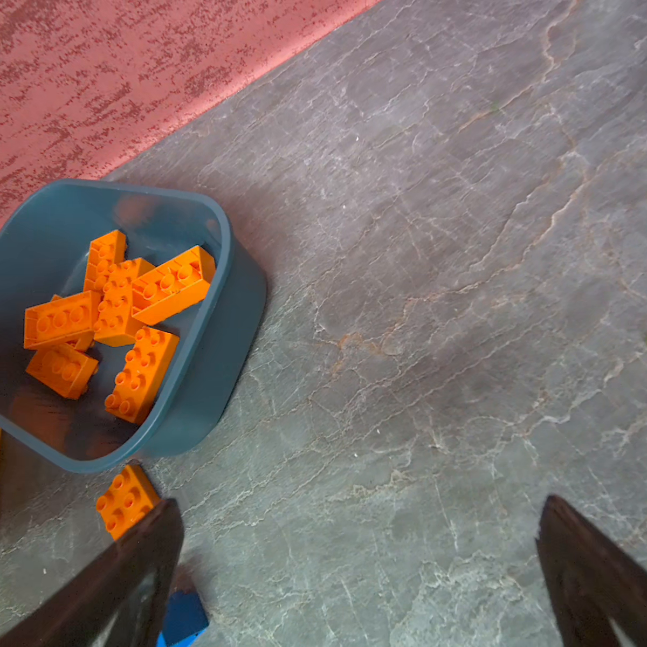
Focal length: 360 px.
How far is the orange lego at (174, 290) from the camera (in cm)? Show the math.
True size ≈ 4.0 cm
Edges: (161, 265), (184, 309)
Size in pixels = sqrt((184 - 161)^2 + (309 - 265)^2) = 50 px
Depth = focal length * true size / size in pixels = 360 * 4.0 / 50 = 28.8 cm
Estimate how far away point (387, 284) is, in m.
0.244
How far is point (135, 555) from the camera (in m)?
0.076
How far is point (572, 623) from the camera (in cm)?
8.0
